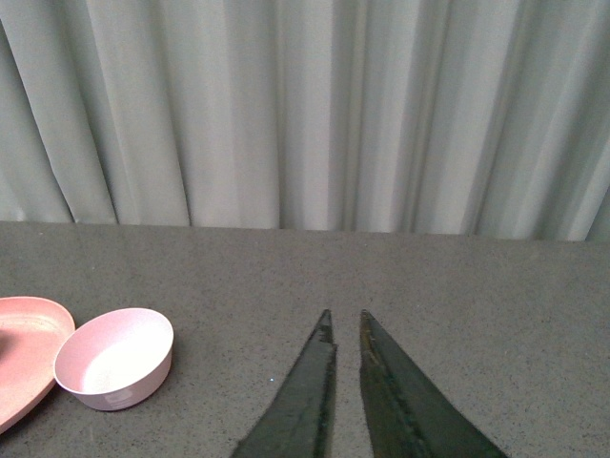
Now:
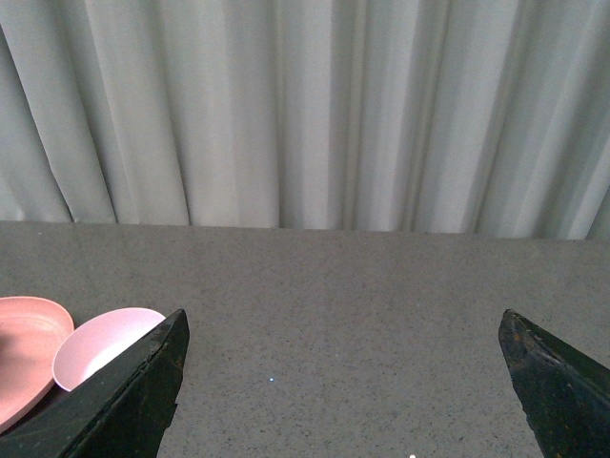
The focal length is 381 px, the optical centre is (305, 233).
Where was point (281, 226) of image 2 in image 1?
[282, 227]
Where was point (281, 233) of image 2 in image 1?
[282, 234]
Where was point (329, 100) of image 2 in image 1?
[329, 101]
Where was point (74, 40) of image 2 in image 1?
[76, 41]
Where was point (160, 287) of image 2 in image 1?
[161, 288]
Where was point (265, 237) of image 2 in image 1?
[265, 237]
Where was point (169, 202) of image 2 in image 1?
[169, 203]
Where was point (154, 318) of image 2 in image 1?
[155, 318]
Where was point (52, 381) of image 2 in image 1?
[54, 381]
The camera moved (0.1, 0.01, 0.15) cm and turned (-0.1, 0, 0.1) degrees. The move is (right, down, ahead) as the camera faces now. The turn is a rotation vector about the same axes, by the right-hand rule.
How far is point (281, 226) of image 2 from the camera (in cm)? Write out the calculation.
In image 1: (282, 227)
Lens distortion: small
With the camera's turn undone = (282, 227) rotated by (0.1, 0, -0.1) degrees = (282, 226)
Disparity in x = 282 - 281 = 1 px, too small to triangulate
Depth by eye ≈ 75.3 cm
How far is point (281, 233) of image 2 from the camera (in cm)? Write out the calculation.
In image 1: (282, 234)
Lens distortion: small
With the camera's turn undone = (282, 234) rotated by (0.1, 0, -0.1) degrees = (282, 233)
Disparity in x = 282 - 281 = 1 px, too small to triangulate
Depth by eye ≈ 70.9 cm
